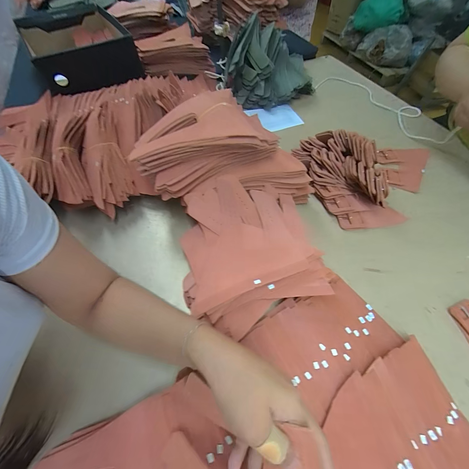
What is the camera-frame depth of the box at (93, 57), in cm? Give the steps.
Edges: (31, 60), (131, 35)
Physical span parallel to the image plane ≈ 30.1 cm
Span in the image = √((131 − 31)² + (60 − 35)²) = 103 px
Focal length ≈ 230 px
Depth = focal length × physical span / span in the image = 230 × 30.1 / 103 = 67.2 cm
